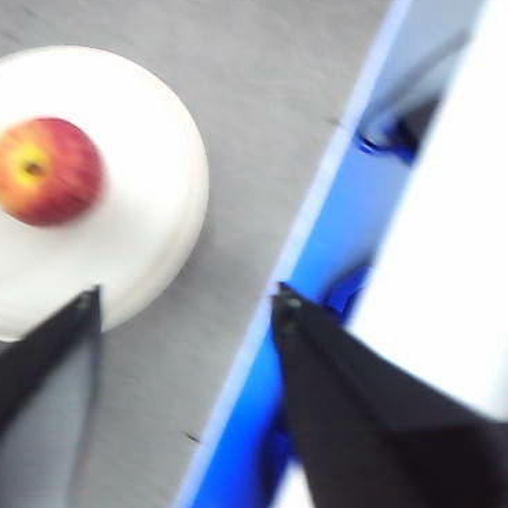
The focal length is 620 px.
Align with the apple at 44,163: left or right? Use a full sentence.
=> With the gripper as reference, the apple at 44,163 sits to the left.
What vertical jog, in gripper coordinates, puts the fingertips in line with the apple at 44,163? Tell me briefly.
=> The gripper should go 4.8 cm down.
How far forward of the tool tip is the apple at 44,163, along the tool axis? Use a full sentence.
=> The axial distance from the jaws to the apple at 44,163 is 23.9 cm.
